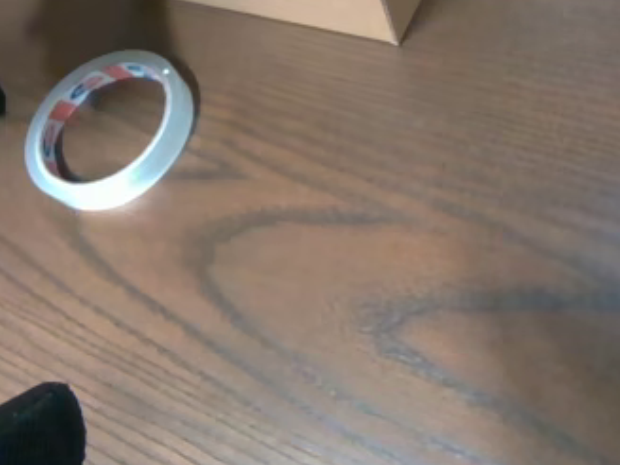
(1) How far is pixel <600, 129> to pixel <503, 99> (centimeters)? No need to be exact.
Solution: roughly 5 centimeters
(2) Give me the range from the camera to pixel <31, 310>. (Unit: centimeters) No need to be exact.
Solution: Pixel <31, 310> sits about 32 centimeters away.
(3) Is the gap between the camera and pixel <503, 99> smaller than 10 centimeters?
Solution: no
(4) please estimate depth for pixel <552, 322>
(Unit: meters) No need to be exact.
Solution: That's 0.23 meters.
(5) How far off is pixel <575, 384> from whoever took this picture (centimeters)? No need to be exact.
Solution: 22 centimeters.
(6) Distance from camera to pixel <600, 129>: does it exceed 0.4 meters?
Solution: no
